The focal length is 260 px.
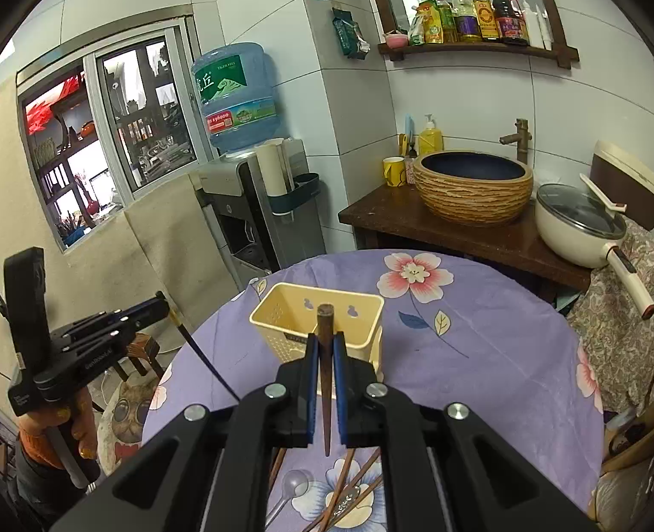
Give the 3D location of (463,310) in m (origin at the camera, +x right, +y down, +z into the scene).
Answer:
(0.243, 0.079, 0.418)

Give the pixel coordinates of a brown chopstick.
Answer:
(326, 381)

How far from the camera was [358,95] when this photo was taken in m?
0.787

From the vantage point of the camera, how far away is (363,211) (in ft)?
2.751

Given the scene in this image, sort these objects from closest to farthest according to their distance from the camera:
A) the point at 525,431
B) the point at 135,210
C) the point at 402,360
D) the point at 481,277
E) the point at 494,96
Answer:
the point at 525,431 → the point at 402,360 → the point at 481,277 → the point at 494,96 → the point at 135,210

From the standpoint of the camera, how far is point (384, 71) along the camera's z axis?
85.0 centimetres

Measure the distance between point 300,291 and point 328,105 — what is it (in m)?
0.661

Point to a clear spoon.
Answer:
[294,483]

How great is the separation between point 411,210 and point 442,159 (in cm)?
24.1

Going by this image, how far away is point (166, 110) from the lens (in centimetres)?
82.4

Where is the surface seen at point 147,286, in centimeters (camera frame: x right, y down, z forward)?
(-72.7, 8.0, 87.9)

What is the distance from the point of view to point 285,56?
2.220 feet

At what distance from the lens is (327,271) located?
0.580 m

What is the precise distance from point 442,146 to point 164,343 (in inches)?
57.17

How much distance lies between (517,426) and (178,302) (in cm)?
118.8

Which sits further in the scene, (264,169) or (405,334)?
(264,169)

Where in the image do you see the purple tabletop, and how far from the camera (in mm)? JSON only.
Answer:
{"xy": [498, 369], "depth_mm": 306}

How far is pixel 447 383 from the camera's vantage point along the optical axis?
319 millimetres

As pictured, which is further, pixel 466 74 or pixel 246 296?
pixel 466 74

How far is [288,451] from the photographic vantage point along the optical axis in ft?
0.936
